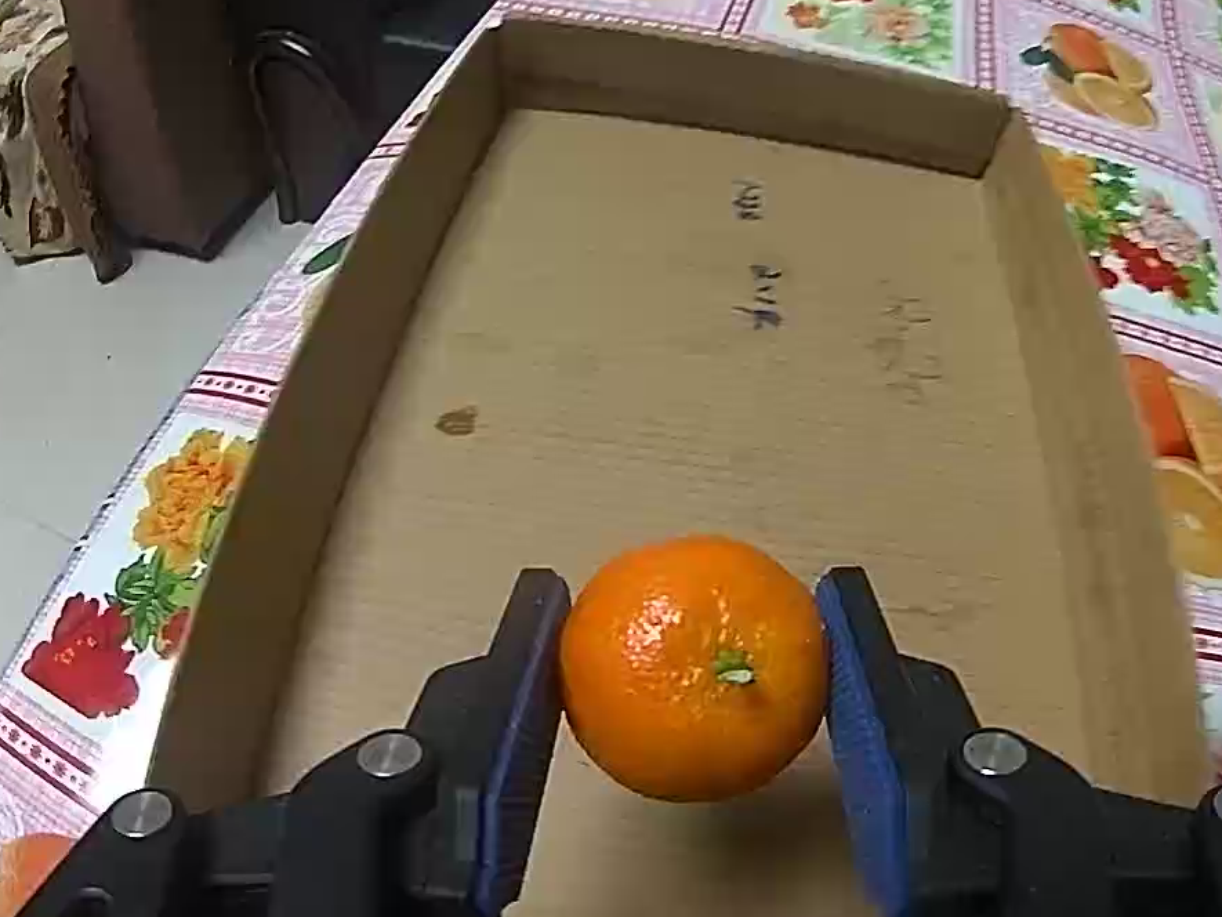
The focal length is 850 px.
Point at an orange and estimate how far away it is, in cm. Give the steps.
Position in the image: (689, 642)
Edge pixels: (562, 679), (825, 658)
Apparent size = √((825 - 562)² + (679 - 658)²) = 264 px
Physical size ≈ 3.3 cm
Distance from the camera = focal length · physical size / apparent size = 850 · 3.3 / 264 = 10.6 cm
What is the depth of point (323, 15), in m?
1.097
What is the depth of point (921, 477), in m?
0.225
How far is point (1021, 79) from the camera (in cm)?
37.7
